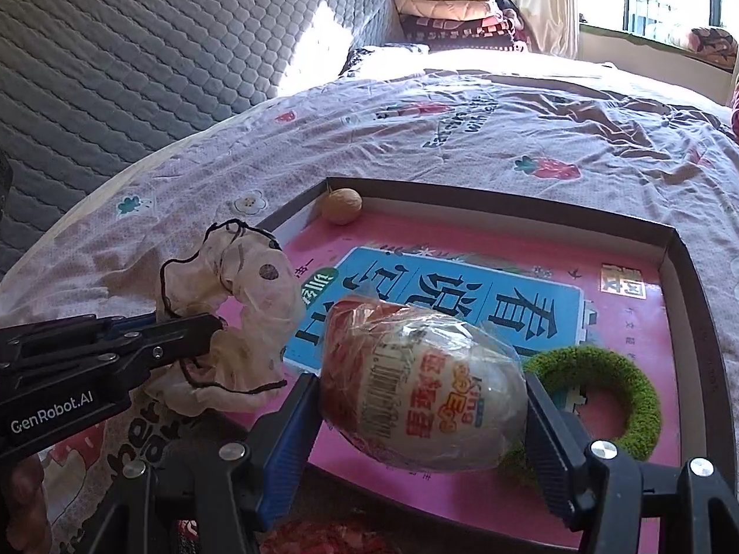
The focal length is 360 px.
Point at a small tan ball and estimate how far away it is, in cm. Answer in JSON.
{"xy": [342, 203], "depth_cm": 28.5}
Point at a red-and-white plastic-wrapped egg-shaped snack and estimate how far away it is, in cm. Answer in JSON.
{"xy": [421, 387], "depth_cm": 9.3}
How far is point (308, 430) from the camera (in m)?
0.10
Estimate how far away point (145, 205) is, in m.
0.36
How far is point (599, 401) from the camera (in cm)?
15.0
